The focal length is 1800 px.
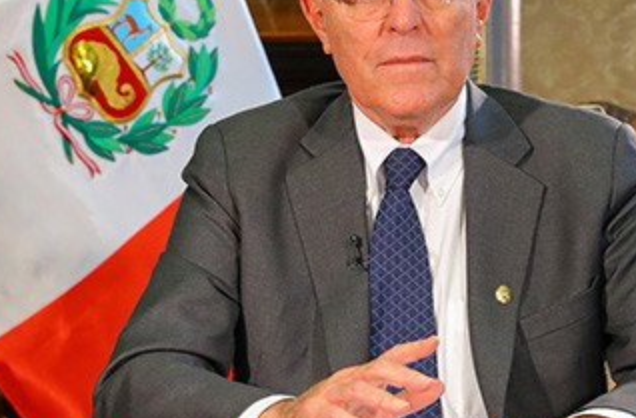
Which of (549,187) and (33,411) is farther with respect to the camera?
(33,411)

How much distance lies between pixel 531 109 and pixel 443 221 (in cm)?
24

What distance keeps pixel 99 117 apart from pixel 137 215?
0.21 m

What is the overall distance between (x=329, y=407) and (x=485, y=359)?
53cm

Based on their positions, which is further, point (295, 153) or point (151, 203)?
point (151, 203)

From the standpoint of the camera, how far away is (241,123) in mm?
2630

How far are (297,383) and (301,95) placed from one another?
1.53 feet

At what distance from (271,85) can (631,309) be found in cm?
134

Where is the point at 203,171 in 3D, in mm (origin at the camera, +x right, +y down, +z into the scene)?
(-162, -54, 2552)

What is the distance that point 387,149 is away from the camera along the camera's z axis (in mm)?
2564

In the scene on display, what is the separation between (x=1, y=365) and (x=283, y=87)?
1102 millimetres

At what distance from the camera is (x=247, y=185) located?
99.3 inches

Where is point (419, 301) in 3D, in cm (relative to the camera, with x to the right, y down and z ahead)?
(14, 12, 242)

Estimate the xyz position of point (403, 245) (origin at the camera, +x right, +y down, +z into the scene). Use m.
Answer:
(0.12, 0.05, 2.45)

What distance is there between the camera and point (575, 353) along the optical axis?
2.45m

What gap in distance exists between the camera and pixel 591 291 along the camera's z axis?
247 cm

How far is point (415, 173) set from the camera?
100 inches

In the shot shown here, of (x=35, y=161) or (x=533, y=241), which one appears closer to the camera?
(x=533, y=241)

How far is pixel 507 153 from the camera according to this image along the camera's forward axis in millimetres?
2555

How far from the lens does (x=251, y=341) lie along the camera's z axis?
8.11ft

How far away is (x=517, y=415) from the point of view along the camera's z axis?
8.03 ft
